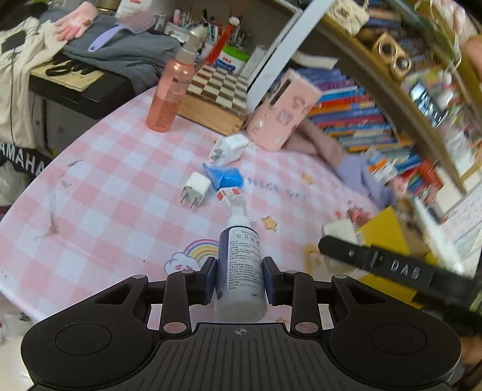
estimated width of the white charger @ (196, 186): 2.6 centimeters
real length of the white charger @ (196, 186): 3.7 centimeters
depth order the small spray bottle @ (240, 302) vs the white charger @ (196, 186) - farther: the white charger
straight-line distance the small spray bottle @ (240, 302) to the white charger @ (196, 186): 17.1 centimeters
